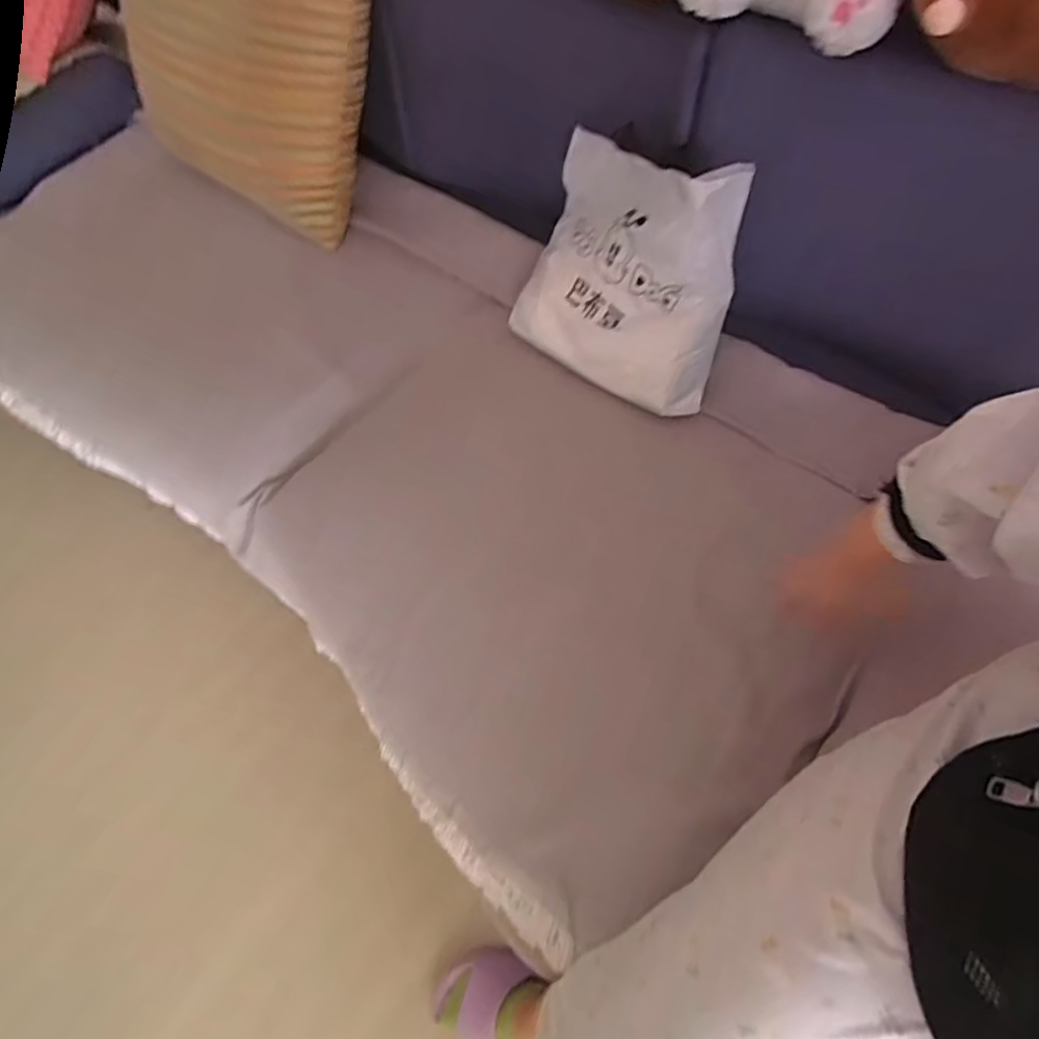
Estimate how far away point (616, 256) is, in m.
0.754
